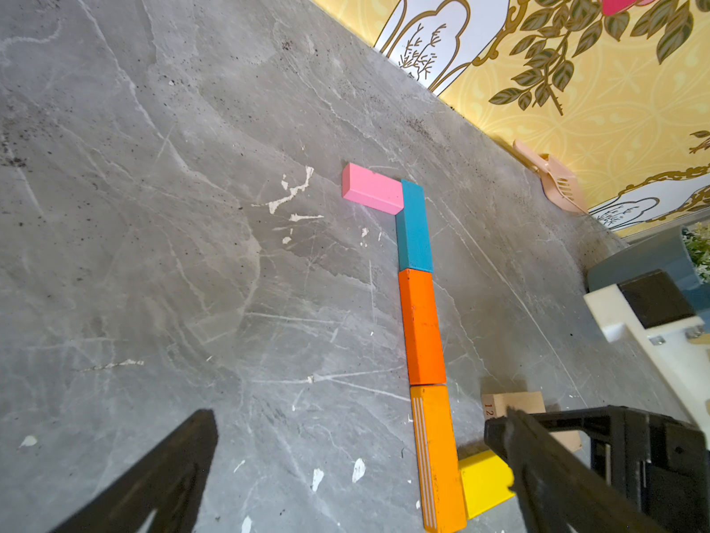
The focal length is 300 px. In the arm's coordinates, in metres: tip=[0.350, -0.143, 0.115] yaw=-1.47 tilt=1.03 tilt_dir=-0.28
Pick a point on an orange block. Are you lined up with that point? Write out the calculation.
Orange block: at (425, 356)
Spot straight below the gripper: (262, 419)
Offset right in the image ≈ 0.122 m
Offset up in the image ≈ 0.042 m
Image right, in the arm's axes = (cos(yaw), sin(yaw)) = (cos(-1.47), sin(-1.47)) = (0.101, -0.995)
Image up, in the arm's axes = (-sin(yaw), cos(yaw)) = (0.995, 0.101)
Move = offset right * image right + offset up * image up = 0.122 * (0.101, -0.995) + 0.042 * (0.995, 0.101) = (0.054, -0.117) m
Goal = tip + move = (0.350, -0.143) + (0.054, -0.117) = (0.404, -0.260) m
Length of the move = sqrt(0.054^2 + (-0.117)^2) = 0.129 m
Lined up (within 0.02 m)? 0.129 >= 0.02, so no
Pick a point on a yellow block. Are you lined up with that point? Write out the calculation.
Yellow block: at (484, 471)
Spot straight below the gripper: (262, 419)
Offset right in the image ≈ 0.173 m
Offset up in the image ≈ -0.036 m
Image right, in the arm's axes = (cos(yaw), sin(yaw)) = (cos(-1.47), sin(-1.47)) = (0.101, -0.995)
Image up, in the arm's axes = (-sin(yaw), cos(yaw)) = (0.995, 0.101)
Move = offset right * image right + offset up * image up = 0.173 * (0.101, -0.995) + (-0.036) * (0.995, 0.101) = (-0.018, -0.176) m
Goal = tip + move = (0.350, -0.143) + (-0.018, -0.176) = (0.332, -0.319) m
Length of the move = sqrt((-0.018)^2 + (-0.176)^2) = 0.177 m
Lined up (within 0.02 m)? 0.177 >= 0.02, so no
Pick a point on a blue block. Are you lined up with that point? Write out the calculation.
Blue block: at (413, 230)
Spot straight below the gripper: (262, 419)
Offset right in the image ≈ 0.119 m
Offset up in the image ≈ 0.149 m
Image right, in the arm's axes = (cos(yaw), sin(yaw)) = (cos(-1.47), sin(-1.47)) = (0.101, -0.995)
Image up, in the arm's axes = (-sin(yaw), cos(yaw)) = (0.995, 0.101)
Move = offset right * image right + offset up * image up = 0.119 * (0.101, -0.995) + 0.149 * (0.995, 0.101) = (0.160, -0.103) m
Goal = tip + move = (0.350, -0.143) + (0.160, -0.103) = (0.510, -0.246) m
Length of the move = sqrt(0.160^2 + (-0.103)^2) = 0.190 m
Lined up (within 0.02 m)? 0.190 >= 0.02, so no
